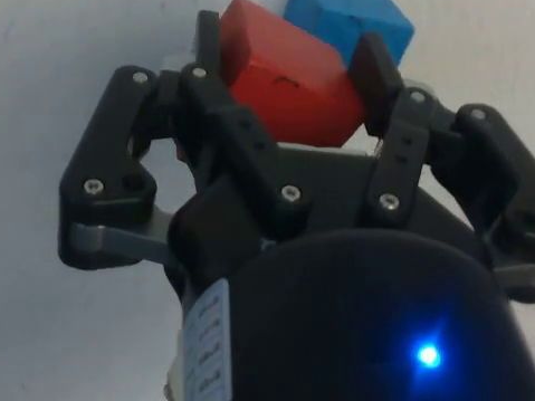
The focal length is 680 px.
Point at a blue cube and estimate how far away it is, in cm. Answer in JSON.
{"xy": [334, 10], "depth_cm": 31.5}
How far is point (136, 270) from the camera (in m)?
0.459
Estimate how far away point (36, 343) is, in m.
0.489
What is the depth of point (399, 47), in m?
0.329
